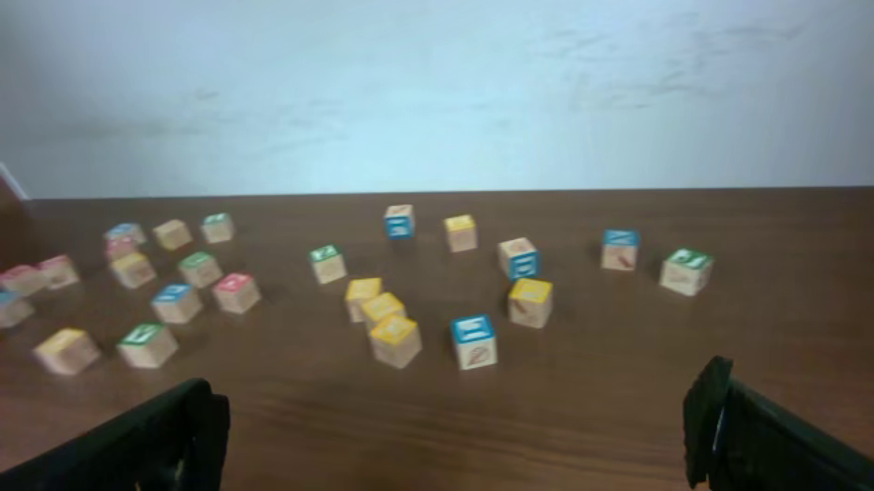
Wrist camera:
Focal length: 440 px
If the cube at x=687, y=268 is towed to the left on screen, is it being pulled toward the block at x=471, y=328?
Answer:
Yes
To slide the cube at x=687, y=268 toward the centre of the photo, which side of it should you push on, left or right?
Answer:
Right
